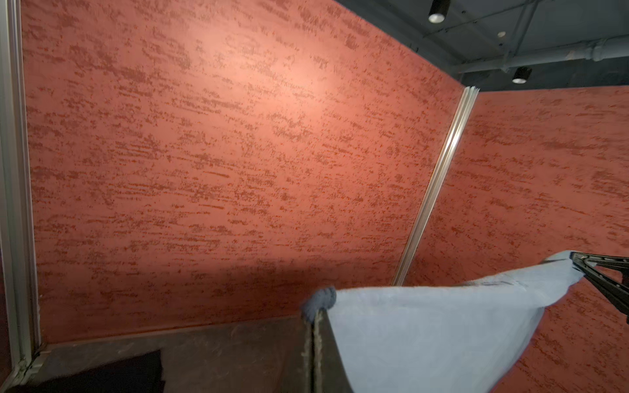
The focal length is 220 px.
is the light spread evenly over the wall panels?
no, there's a brighter patch near the top of the big panel and it gets darker lower down.

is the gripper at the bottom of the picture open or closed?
closed, pinching some fabric

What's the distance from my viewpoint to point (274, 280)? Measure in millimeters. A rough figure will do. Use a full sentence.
Measured from the camera, point (274, 280) is 769 millimeters away.

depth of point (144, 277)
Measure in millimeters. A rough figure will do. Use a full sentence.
The range from the camera to point (144, 277) is 599 millimeters.

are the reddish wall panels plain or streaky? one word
streaky

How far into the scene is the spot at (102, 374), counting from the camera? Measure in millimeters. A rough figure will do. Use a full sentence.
The z-distance from the camera to the spot at (102, 374) is 492 millimeters.

